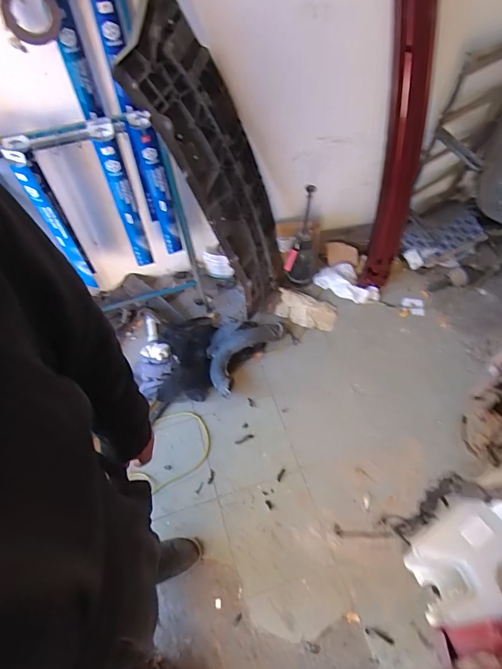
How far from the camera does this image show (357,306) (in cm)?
178.5

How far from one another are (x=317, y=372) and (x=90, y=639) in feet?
4.677

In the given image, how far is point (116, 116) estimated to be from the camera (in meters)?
1.124

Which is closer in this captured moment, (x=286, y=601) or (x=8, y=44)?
(x=8, y=44)

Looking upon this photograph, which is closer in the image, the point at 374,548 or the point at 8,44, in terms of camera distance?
the point at 8,44

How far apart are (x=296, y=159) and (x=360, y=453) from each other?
1181 millimetres

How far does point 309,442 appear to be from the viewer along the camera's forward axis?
1.498 meters

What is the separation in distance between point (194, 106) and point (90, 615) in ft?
3.830

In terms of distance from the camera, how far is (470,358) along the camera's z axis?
5.265 ft

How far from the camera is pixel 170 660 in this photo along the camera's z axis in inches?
46.95

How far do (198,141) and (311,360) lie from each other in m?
0.936

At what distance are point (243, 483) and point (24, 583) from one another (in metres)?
1.255

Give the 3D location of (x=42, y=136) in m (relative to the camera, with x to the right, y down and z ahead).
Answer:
(-0.562, -0.536, 1.081)

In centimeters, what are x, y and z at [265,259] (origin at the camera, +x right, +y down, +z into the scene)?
(6.0, -31.1, 165.3)

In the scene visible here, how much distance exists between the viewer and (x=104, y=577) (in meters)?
0.298

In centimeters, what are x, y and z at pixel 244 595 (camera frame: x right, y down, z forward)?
(-2.0, 80.8, 125.6)

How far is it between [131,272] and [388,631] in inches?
61.93

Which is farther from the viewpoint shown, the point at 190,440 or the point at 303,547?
the point at 190,440

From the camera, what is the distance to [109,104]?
111.3 cm

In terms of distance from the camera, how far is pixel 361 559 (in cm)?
128.5

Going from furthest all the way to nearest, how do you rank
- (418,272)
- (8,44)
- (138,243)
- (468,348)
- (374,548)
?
(418,272) → (468,348) → (138,243) → (374,548) → (8,44)

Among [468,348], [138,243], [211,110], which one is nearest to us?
[211,110]

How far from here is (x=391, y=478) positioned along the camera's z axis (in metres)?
1.382
